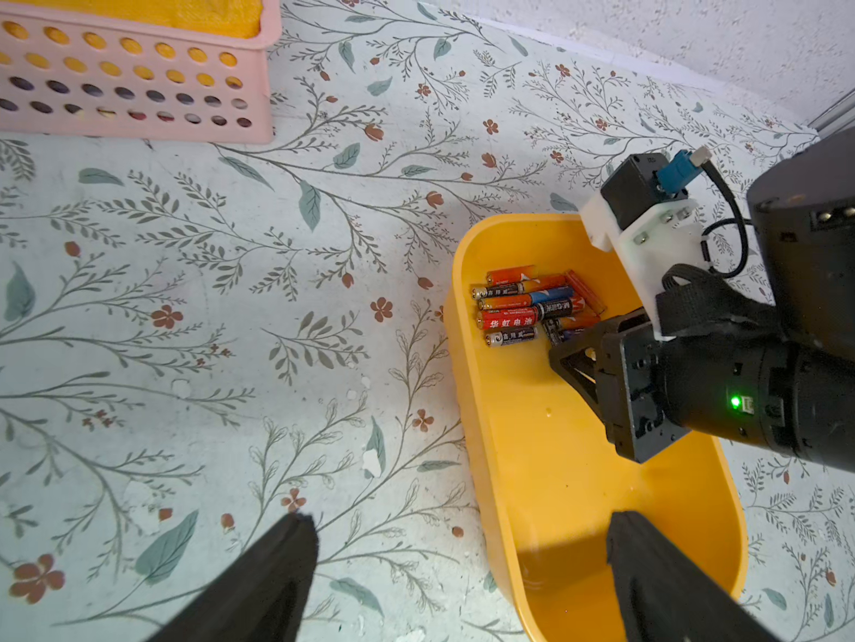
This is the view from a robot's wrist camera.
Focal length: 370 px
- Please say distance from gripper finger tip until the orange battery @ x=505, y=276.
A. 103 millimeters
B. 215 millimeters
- B.
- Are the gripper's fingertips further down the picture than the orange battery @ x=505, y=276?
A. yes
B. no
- A.
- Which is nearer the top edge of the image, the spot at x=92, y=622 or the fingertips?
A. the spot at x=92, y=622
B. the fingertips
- B.
